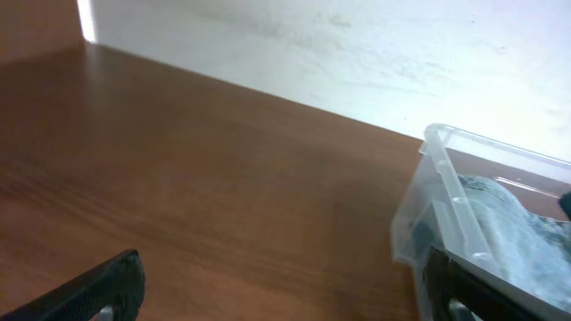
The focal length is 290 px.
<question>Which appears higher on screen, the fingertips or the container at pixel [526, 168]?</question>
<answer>In the camera image, the container at pixel [526, 168] appears higher than the fingertips.</answer>
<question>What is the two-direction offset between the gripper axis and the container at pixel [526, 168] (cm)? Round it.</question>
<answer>The gripper should go 27 centimetres to the right and 8 centimetres down.</answer>
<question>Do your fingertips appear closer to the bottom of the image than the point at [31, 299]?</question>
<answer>No.</answer>
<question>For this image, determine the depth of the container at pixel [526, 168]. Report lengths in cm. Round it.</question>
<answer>Its depth is about 32 centimetres.</answer>
